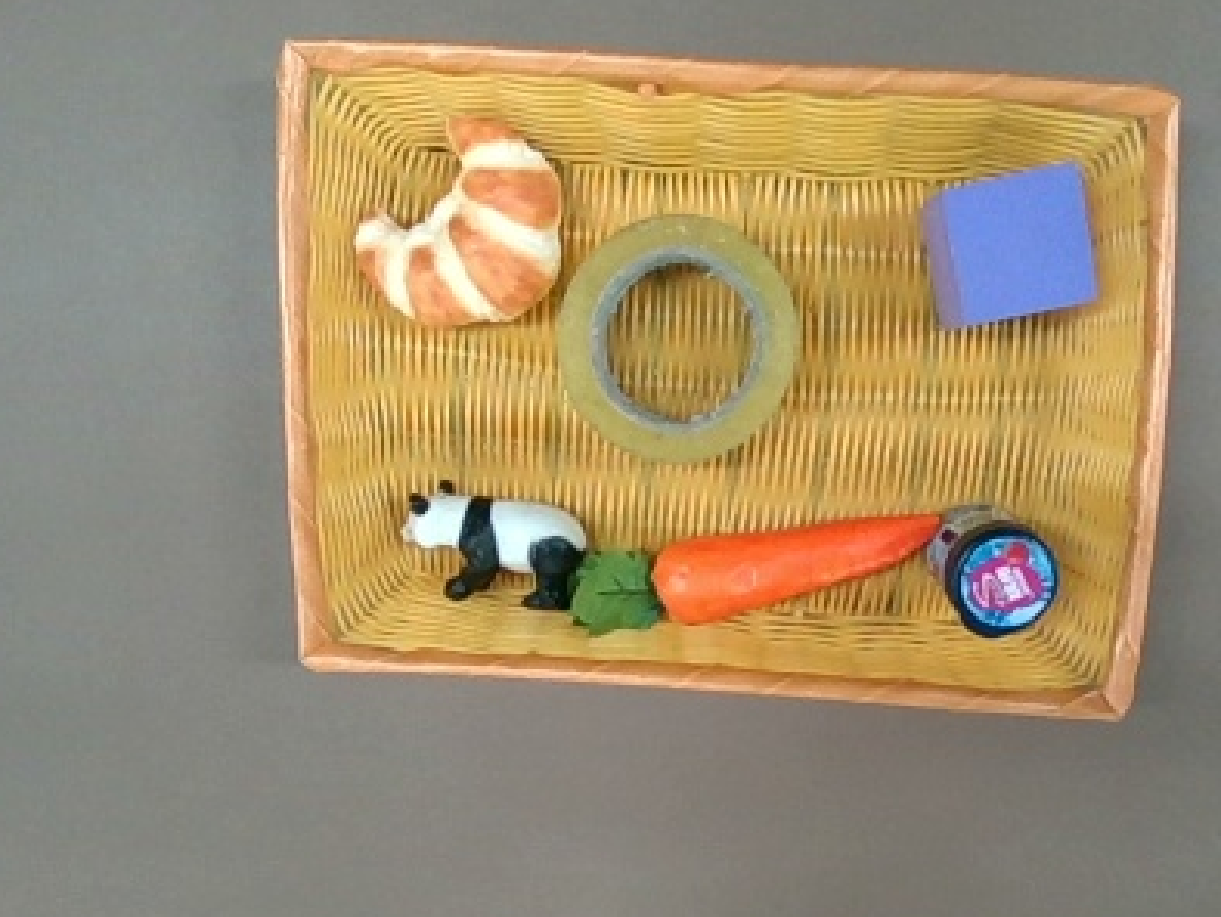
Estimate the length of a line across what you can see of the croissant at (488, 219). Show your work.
True size: about 9.6 cm
Edge pixels: (406, 314), (543, 158)
Size in pixels = sqrt((543 - 406)^2 + (314 - 158)^2) = 208 px
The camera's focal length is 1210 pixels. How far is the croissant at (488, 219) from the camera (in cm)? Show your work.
Distance = focal length * true size / size in pixels = 1210 * 9.6 / 208 = 55.8 cm
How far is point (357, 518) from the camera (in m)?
0.592
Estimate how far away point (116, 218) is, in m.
0.597
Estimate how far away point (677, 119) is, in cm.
54.9
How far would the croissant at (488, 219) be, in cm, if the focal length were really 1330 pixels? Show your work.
Distance = focal length * true size / size in pixels = 1330 * 9.6 / 208 = 61.4 cm
